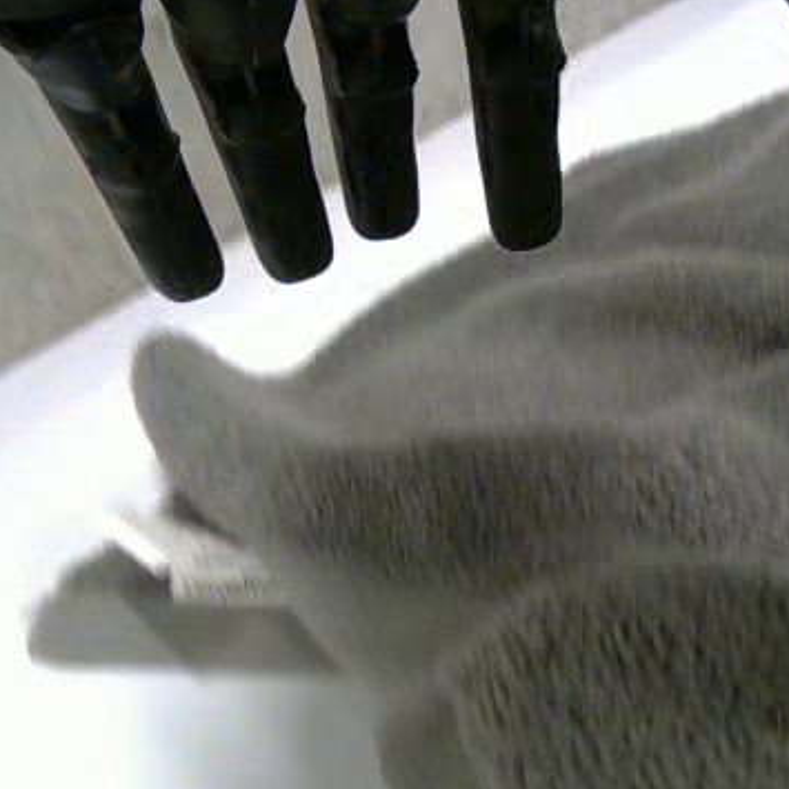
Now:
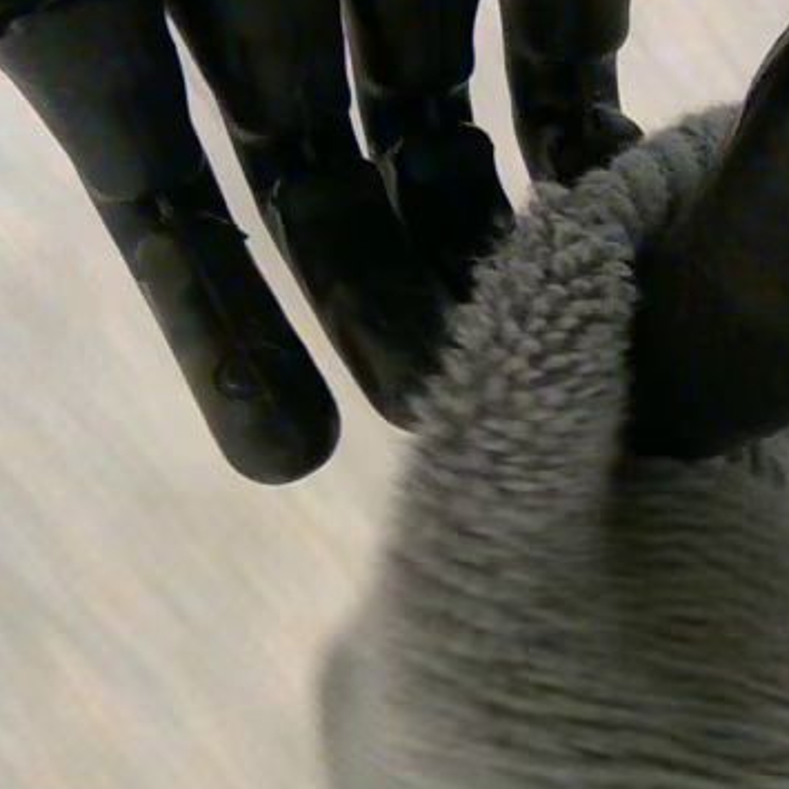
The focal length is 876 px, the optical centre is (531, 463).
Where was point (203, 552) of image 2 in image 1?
out of view
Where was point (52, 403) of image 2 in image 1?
out of view
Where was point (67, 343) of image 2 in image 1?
out of view
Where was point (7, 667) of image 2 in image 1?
out of view
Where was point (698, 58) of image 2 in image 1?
out of view
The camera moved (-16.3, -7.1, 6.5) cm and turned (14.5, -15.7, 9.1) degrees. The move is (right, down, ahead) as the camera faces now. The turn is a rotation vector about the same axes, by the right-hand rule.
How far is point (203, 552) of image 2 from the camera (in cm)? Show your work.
Same point in image 1: out of view, so can't triangulate
Depth ~ 51.8 cm
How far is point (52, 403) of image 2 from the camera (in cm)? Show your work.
Same point in image 1: out of view, so can't triangulate
Depth ~ 48.8 cm
